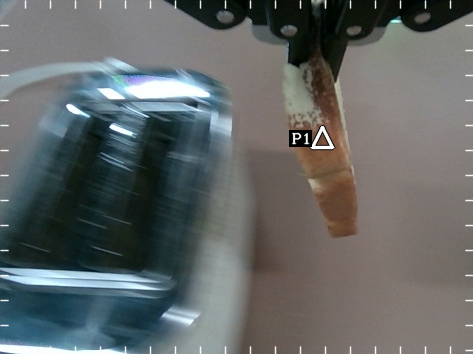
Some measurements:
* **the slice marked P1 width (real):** 2.1cm.
